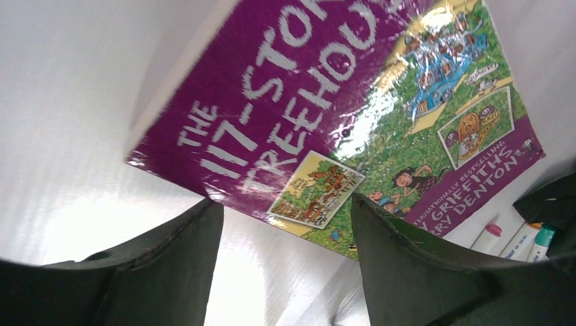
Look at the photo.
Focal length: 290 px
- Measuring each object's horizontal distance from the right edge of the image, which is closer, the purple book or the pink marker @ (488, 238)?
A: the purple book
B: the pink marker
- B
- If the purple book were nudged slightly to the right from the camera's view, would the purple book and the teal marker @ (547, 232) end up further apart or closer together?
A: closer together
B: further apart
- A
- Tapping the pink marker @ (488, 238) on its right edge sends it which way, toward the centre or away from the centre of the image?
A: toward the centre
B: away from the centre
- A
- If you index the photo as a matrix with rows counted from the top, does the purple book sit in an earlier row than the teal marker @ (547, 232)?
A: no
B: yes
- B
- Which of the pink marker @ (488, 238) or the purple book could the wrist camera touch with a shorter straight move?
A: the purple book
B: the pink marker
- A
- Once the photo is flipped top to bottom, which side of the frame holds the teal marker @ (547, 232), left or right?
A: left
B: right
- B
